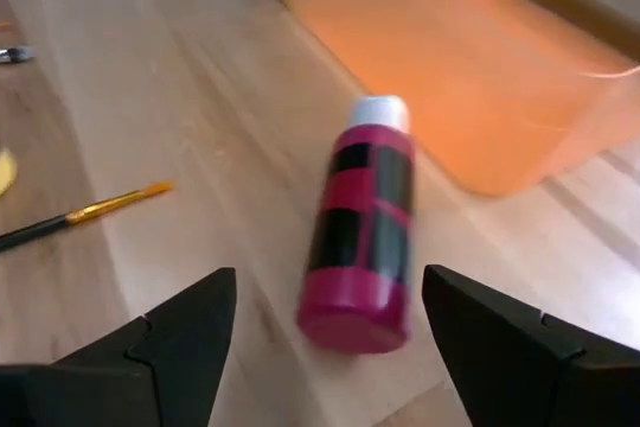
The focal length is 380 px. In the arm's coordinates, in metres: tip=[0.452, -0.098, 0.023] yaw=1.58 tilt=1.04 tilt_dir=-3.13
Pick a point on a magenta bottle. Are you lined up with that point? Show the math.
Magenta bottle: at (363, 239)
Going straight down, the gripper lands at: (337, 278)
Error right in the image ~ 0.007 m
Error up in the image ~ 0.009 m
Image right, in the arm's axes = (cos(yaw), sin(yaw)) = (cos(1.58), sin(1.58)) = (-0.009, 1.000)
Image up, in the arm's axes = (-sin(yaw), cos(yaw)) = (-1.000, -0.009)
Move = error right * image right + error up * image up = 0.007 * (-0.009, 1.000) + 0.009 * (-1.000, -0.009) = (-0.009, 0.007) m
Target = tip + move = (0.452, -0.098) + (-0.009, 0.007) = (0.443, -0.091) m
Length of the move = sqrt((-0.009)**2 + 0.007**2) = 0.011 m
Lined up (within 0.02 m)? 0.011 < 0.02, so yes
